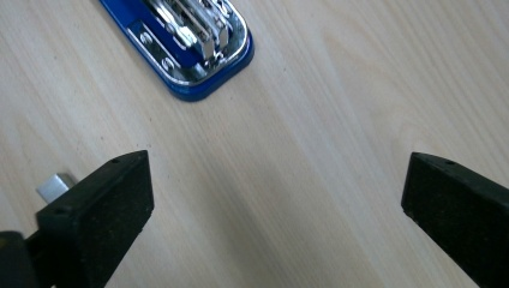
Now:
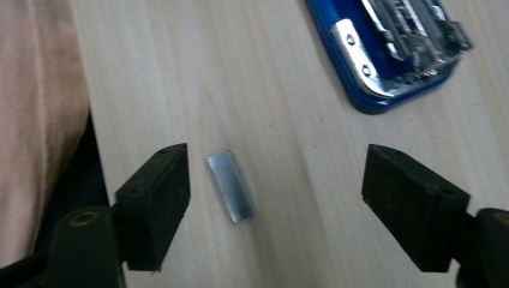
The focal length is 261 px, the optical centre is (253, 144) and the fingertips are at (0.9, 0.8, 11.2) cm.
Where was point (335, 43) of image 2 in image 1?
[139, 45]
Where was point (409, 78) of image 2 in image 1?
[204, 63]
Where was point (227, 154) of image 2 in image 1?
[55, 178]
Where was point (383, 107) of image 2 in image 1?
[198, 93]
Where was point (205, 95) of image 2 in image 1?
[23, 125]
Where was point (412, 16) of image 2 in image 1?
[183, 9]
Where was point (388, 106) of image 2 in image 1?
[204, 91]
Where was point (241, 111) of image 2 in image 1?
[67, 130]
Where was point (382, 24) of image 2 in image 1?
[163, 20]
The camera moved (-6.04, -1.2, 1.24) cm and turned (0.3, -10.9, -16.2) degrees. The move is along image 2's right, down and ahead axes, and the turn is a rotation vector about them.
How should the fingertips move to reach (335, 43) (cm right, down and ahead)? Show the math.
In image 1: (139, 45)
Lens distortion: small
With the camera's turn undone = (139, 45) rotated by (-0.3, 10.9, 16.2) degrees = (223, 32)
Shift in x = 223 - 335 = -112 px
Pixels from centre = 223 - 253 = -30 px
Depth = (focal length * move right - pixels from centre * move ahead) / shift = (261 * (-6.04) - (-30) * 1.24) / (-112) = (-1576.44 - (-37.2)) / (-112) = -1539.24 / (-112) = 13.7 cm
Right of the camera = (x - centre x) * depth / focal length = (335 - 253) * 13.7 / 261 = 4.3 cm
Down from the camera = (y - centre y) * depth / focal length = (43 - 144) * 13.7 / 261 = -5.3 cm
Offset = (right, down, depth) - fingertips = (4.3, -5.3, 13.7) - (0.9, 0.8, 11.2) = (3.4, -6.1, 2.5) cm
Between the fingers? no
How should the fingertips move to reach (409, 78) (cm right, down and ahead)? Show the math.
In image 1: (204, 63)
Lens distortion: small
With the camera's turn undone = (204, 63) rotated by (-0.3, 10.9, 16.2) degrees = (278, 62)
Shift in x = 278 - 409 = -131 px
Pixels from centre = 278 - 253 = 25 px
Depth = (focal length * move right - pixels from centre * move ahead) / shift = (261 * (-6.04) - 25 * 1.24) / (-131) = (-1576.44 - 31) / (-131) = -1607.44 / (-131) = 12.3 cm
Right of the camera = (x - centre x) * depth / focal length = (409 - 253) * 12.3 / 261 = 7.4 cm
Down from the camera = (y - centre y) * depth / focal length = (78 - 144) * 12.3 / 261 = -3.1 cm
Offset = (right, down, depth) - fingertips = (7.4, -3.1, 12.3) - (0.9, 0.8, 11.2) = (6.5, -3.9, 1.1) cm
Between the fingers? no
